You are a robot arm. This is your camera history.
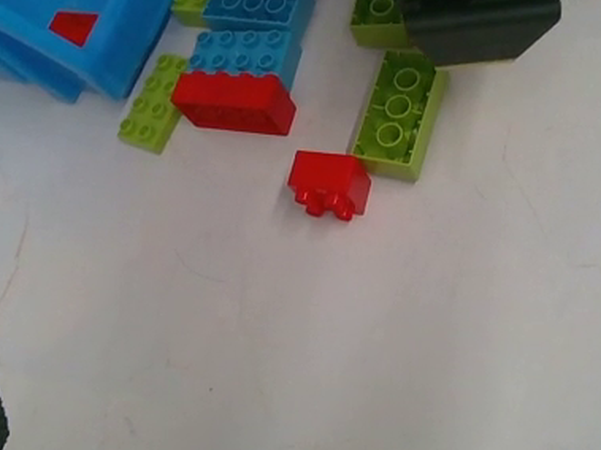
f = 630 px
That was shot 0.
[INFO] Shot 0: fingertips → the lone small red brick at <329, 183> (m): 0.20
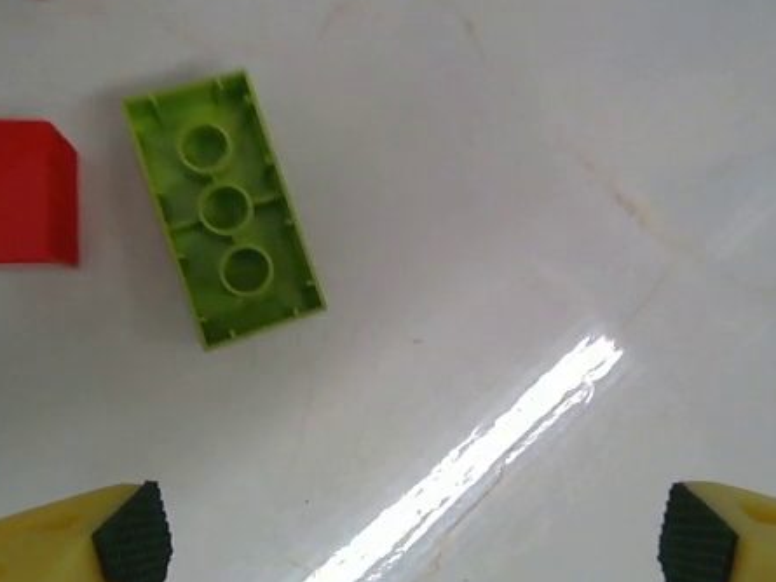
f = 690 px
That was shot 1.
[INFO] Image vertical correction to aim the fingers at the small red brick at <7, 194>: up
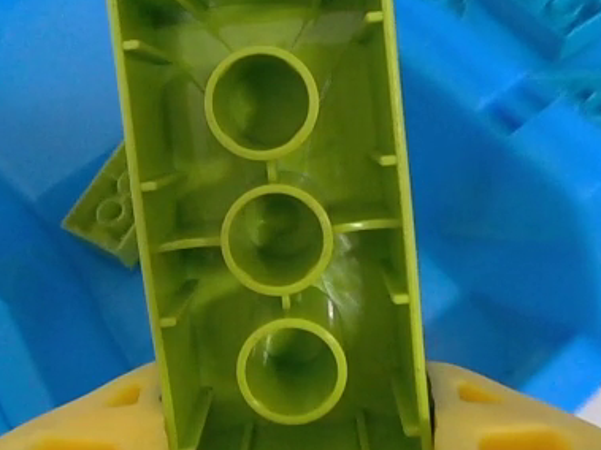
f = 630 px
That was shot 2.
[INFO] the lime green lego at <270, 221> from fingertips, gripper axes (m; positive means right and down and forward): [-0.01, -0.03, 0.00]
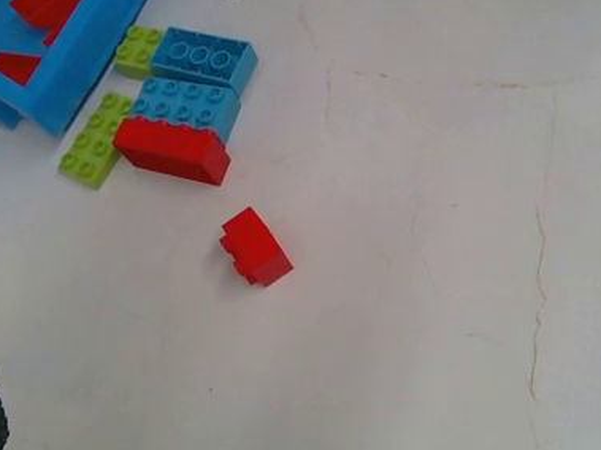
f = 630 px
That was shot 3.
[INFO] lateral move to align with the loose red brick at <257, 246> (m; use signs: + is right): -0.02
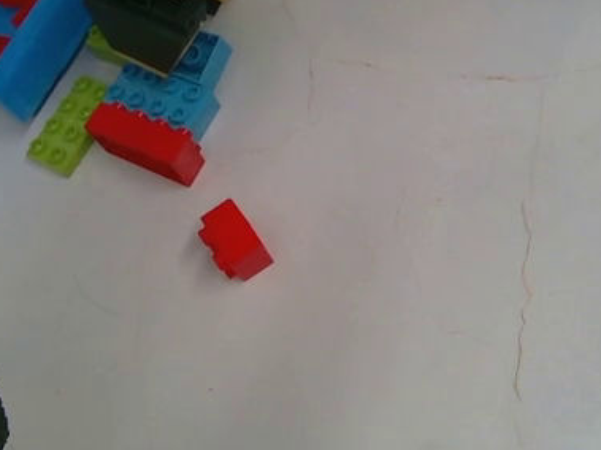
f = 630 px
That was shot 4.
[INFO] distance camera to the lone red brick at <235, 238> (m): 0.31
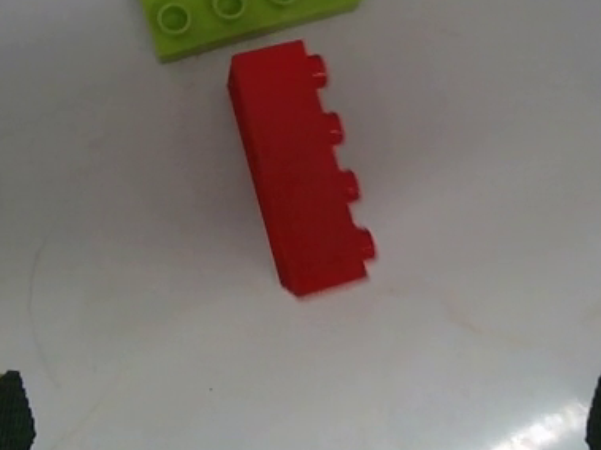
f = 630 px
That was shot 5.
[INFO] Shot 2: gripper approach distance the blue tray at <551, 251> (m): 0.08
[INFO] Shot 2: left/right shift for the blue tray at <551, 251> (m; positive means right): 0.07
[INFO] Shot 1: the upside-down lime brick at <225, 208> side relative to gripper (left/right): left
